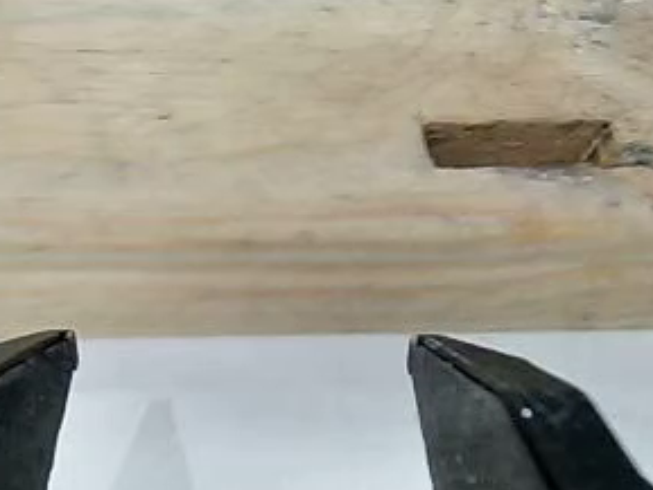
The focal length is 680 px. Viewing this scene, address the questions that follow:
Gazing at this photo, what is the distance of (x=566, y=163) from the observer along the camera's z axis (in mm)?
150

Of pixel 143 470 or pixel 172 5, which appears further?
pixel 172 5

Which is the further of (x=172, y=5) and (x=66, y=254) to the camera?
(x=172, y=5)

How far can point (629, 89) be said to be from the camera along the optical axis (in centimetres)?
15.7

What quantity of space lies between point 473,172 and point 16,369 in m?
0.090

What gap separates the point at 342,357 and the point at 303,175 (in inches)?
1.45

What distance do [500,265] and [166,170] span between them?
64mm

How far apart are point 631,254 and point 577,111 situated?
34 mm

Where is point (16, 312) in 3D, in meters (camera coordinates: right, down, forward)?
(-0.060, 0.013, 0.126)

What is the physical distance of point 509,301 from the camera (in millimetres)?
137

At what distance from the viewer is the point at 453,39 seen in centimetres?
16.5

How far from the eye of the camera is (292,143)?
134 mm

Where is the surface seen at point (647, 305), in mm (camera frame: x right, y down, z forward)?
(63, 13, 142)

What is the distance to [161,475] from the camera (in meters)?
0.114

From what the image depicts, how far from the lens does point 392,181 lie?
13.0 cm

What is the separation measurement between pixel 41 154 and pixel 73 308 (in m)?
0.029

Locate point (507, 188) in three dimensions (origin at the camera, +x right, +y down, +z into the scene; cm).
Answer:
(3.3, -1.0, 13.1)

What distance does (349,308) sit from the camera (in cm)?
13.4

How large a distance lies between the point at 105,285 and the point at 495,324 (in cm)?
7.8

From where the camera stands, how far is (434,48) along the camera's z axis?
0.533 feet
